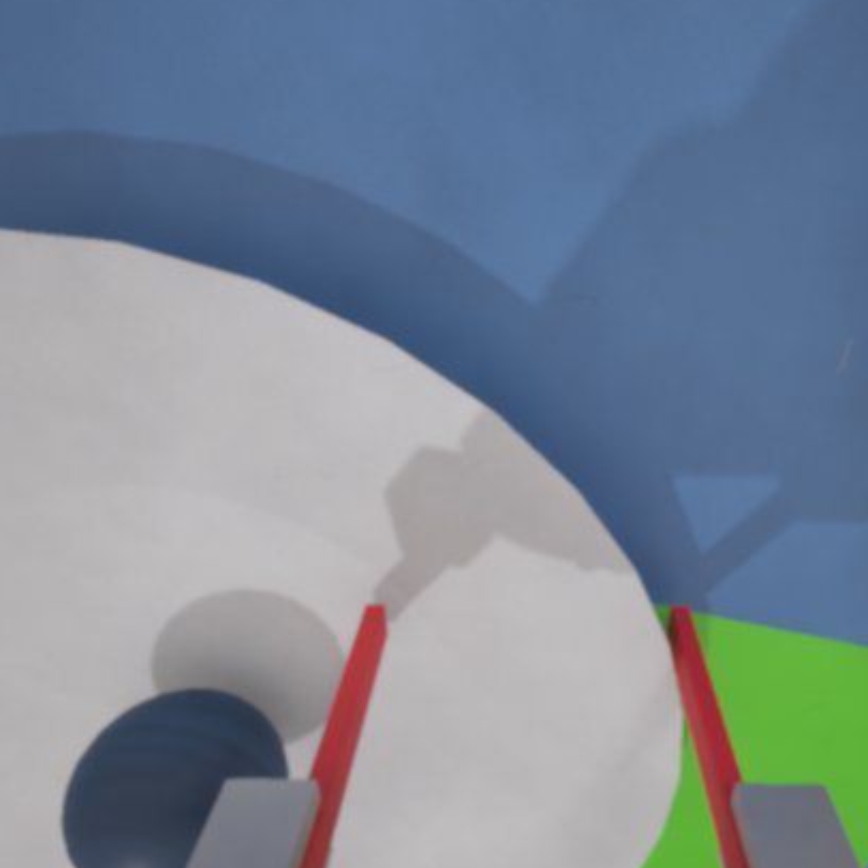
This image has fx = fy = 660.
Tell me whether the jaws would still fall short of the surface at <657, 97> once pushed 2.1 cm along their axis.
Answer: no
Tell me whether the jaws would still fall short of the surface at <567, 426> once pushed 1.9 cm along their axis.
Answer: no
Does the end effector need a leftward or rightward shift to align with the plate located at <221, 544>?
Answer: left
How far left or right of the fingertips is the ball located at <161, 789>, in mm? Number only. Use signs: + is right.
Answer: -73
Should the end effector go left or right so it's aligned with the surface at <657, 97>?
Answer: right
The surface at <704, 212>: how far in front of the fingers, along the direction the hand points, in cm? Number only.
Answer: 0.9
